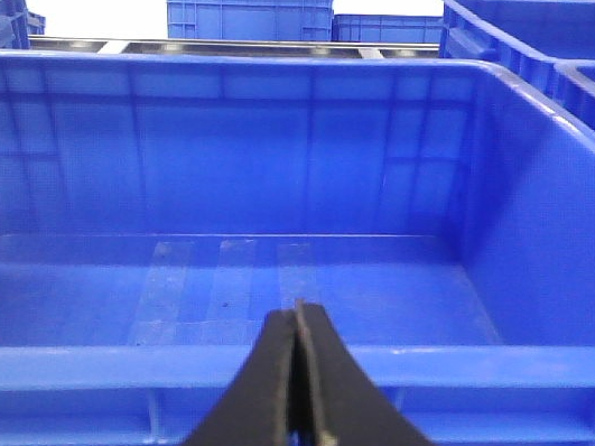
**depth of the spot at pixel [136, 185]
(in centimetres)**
approx. 44.3 cm

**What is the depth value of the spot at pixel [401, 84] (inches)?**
approx. 16.1 in

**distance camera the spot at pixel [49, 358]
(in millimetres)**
approx. 152 mm

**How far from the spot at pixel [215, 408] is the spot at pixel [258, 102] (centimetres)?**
approx. 35.1 cm

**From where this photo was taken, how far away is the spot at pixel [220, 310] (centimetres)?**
approx. 39.3 cm

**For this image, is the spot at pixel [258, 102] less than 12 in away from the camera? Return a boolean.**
false

